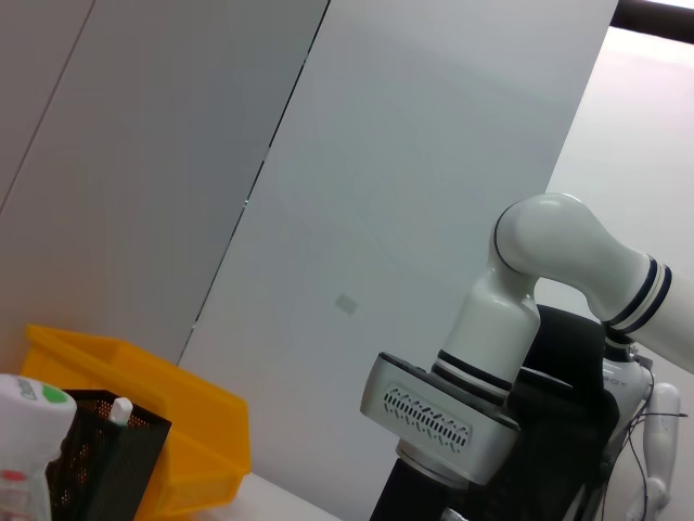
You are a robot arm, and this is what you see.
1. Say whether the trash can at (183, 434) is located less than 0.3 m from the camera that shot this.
no
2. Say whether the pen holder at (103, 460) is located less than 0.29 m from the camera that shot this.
no
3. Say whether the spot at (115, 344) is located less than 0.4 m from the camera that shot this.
no
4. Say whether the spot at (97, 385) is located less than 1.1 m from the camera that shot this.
yes
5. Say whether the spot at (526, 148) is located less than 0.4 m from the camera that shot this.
no
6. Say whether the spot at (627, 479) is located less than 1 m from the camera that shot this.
no
